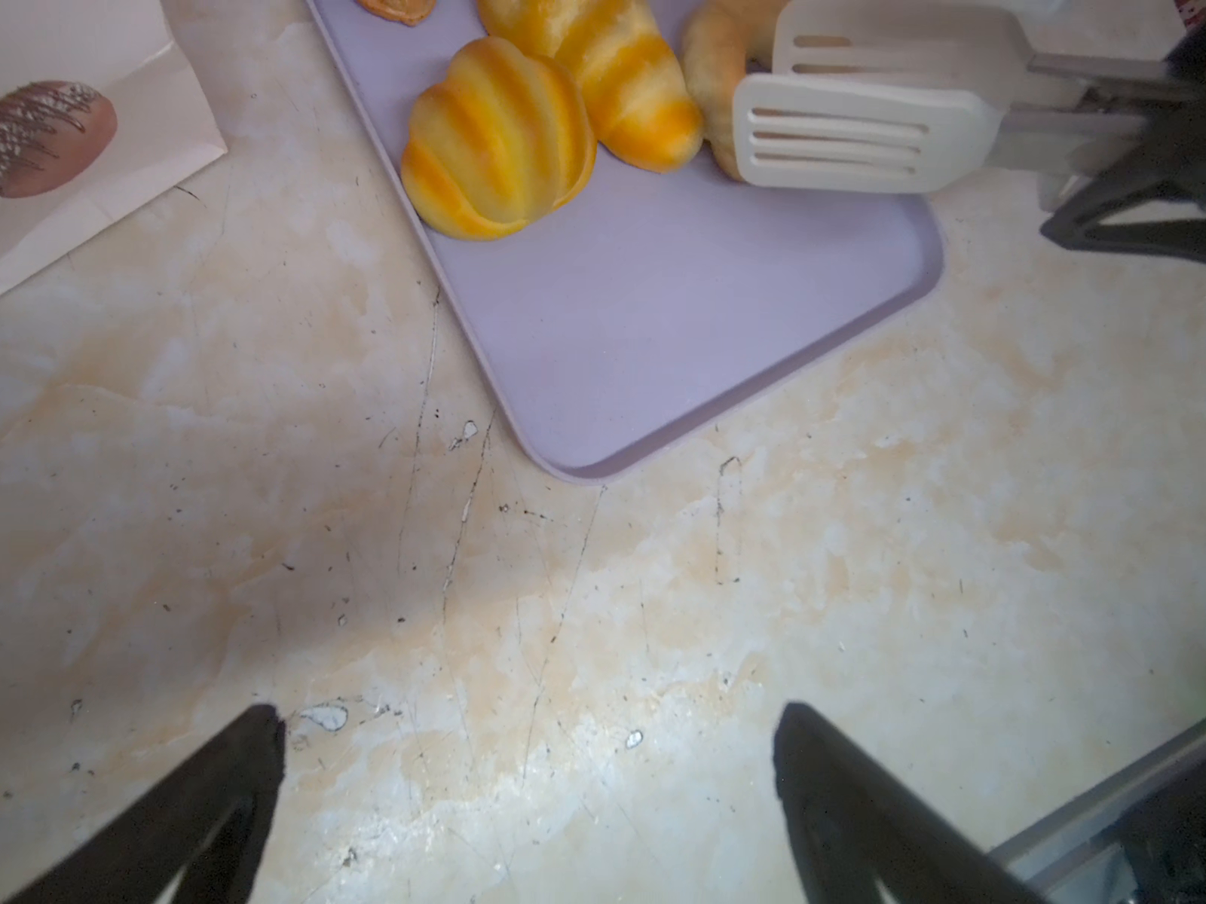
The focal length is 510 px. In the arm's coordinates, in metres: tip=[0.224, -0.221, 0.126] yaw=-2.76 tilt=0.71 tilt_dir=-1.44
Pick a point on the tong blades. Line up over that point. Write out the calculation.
Tong blades: at (866, 132)
Where the gripper would land: (463, 646)
Gap right in the picture ≈ 0.143 m
Gap up in the picture ≈ 0.180 m
Picture right, in the arm's axes = (cos(yaw), sin(yaw)) = (cos(-2.76), sin(-2.76)) = (-0.928, -0.372)
Picture up, in the arm's axes = (-sin(yaw), cos(yaw)) = (0.372, -0.928)
Move = gap right × picture right + gap up × picture up = 0.143 × (-0.928, -0.372) + 0.180 × (0.372, -0.928) = (-0.066, -0.220) m
New position = tip + move = (0.224, -0.221) + (-0.066, -0.220) = (0.158, -0.441) m
Distance to move = √((-0.066)² + (-0.220)²) = 0.230 m
Lined up already (within 0.02 m)? 0.230 ≥ 0.02, so no
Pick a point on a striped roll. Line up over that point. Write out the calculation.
Striped roll: at (499, 142)
Where the gripper would land: (463, 646)
Gap right in the picture ≈ 0.007 m
Gap up in the picture ≈ 0.180 m
Picture right, in the arm's axes = (cos(yaw), sin(yaw)) = (cos(-2.76), sin(-2.76)) = (-0.928, -0.372)
Picture up, in the arm's axes = (-sin(yaw), cos(yaw)) = (0.372, -0.928)
Move = gap right × picture right + gap up × picture up = 0.007 × (-0.928, -0.372) + 0.180 × (0.372, -0.928) = (0.060, -0.170) m
New position = tip + move = (0.224, -0.221) + (0.060, -0.170) = (0.284, -0.391) m
Distance to move = √(0.060² + (-0.170)²) = 0.180 m
Lined up already (within 0.02 m)? 0.180 ≥ 0.02, so no
